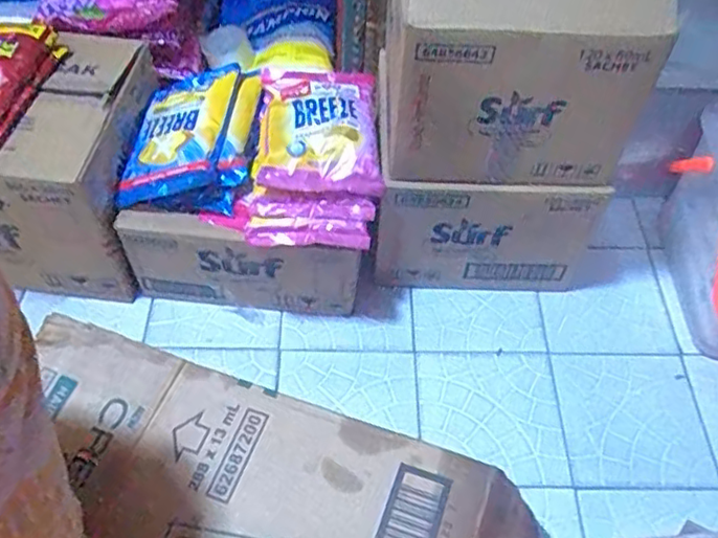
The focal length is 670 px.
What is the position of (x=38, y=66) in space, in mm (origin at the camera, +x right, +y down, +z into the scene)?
(-428, -270, 890)

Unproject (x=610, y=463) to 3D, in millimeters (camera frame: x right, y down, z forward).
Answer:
(344, 266, 913)

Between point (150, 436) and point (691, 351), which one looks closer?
point (150, 436)

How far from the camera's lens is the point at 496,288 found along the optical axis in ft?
3.434

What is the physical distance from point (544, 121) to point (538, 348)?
38.0 cm

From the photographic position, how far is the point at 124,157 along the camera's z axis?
91.8 cm

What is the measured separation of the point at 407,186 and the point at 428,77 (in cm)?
16.9

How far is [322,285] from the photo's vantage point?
3.139ft

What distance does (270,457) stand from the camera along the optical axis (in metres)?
0.431

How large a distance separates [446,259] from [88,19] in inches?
26.86

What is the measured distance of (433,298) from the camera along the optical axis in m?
1.057

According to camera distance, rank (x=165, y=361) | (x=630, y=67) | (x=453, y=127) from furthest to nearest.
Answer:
(x=453, y=127) > (x=630, y=67) > (x=165, y=361)

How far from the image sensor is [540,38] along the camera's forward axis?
2.282ft

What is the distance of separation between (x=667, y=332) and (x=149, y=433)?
0.862m

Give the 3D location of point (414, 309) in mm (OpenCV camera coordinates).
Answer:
(88, 63, 1048)

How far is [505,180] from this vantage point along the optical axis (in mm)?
874

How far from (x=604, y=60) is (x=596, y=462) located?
0.530 metres

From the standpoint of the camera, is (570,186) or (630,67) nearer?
(630,67)

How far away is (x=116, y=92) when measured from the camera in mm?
917

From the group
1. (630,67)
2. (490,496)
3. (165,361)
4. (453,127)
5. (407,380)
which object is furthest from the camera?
(407,380)

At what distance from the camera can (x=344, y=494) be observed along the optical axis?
0.415 meters

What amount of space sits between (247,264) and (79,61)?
1.206 ft

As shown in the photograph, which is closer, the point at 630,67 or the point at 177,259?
the point at 630,67
